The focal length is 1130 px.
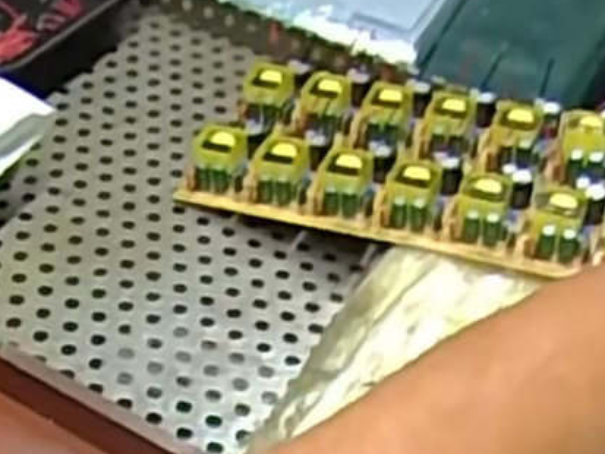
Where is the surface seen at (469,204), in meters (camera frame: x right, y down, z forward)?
(0.090, -0.012, 0.614)

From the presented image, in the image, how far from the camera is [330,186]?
63.3 centimetres

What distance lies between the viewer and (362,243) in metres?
0.641

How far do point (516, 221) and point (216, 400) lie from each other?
196 mm

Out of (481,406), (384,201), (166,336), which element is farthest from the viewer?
(384,201)

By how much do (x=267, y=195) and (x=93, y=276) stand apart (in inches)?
4.48

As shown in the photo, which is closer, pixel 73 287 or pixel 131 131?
pixel 73 287

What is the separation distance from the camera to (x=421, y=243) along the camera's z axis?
0.621 metres

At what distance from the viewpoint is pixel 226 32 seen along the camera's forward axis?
2.688ft

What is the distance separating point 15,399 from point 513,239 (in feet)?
0.916

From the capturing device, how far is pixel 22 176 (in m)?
0.656

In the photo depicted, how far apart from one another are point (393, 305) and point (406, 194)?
77 mm

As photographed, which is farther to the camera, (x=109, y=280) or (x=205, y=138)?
(x=205, y=138)

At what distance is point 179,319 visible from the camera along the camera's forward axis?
583mm

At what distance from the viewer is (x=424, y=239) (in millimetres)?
621

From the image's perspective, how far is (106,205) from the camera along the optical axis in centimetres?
65.0

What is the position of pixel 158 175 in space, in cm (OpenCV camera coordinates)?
(-8.8, -3.2, 68.5)

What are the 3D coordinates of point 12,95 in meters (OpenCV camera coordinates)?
(-0.160, -0.073, 0.618)

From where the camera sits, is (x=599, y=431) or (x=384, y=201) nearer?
(x=599, y=431)

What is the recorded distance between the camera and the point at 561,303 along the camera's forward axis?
41.8 cm

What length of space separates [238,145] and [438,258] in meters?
0.147

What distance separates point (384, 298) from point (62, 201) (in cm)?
19.9

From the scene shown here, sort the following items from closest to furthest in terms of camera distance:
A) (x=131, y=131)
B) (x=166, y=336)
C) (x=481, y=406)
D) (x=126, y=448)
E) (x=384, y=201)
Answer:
(x=481, y=406)
(x=126, y=448)
(x=166, y=336)
(x=384, y=201)
(x=131, y=131)
